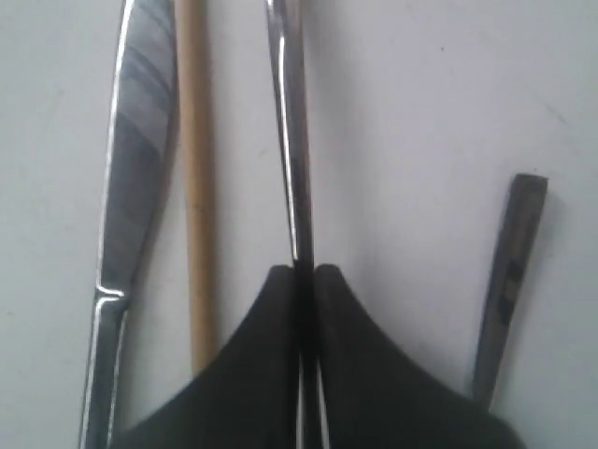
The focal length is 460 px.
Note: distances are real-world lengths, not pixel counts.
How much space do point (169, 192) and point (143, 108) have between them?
27mm

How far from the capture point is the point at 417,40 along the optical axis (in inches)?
5.67

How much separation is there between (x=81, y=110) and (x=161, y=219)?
43 mm

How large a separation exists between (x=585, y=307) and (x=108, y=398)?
5.96 inches

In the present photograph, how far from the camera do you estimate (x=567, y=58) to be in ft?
0.48

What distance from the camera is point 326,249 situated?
5.72 inches

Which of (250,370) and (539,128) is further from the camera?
(539,128)

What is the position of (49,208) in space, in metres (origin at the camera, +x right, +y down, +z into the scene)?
(-0.079, 0.002, 0.148)

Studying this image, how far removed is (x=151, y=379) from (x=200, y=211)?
5.7cm

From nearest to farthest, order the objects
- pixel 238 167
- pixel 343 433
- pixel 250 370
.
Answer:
pixel 343 433, pixel 250 370, pixel 238 167

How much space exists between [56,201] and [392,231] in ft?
0.35

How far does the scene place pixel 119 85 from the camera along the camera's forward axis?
5.71 inches

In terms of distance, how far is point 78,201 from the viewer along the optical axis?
0.15 metres

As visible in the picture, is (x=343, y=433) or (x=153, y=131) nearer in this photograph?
(x=343, y=433)

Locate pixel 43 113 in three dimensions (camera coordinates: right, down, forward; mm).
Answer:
(-81, -28, 148)

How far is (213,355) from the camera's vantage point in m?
0.14

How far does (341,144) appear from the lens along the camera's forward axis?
144 millimetres

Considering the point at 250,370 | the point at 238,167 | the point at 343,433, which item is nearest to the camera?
the point at 343,433

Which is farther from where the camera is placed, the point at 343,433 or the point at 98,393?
the point at 98,393

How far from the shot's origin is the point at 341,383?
7.6 centimetres

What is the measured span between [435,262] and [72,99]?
0.413ft

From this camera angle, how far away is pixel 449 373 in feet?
0.47

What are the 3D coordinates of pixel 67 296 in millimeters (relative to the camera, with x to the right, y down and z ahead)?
(-73, 30, 148)
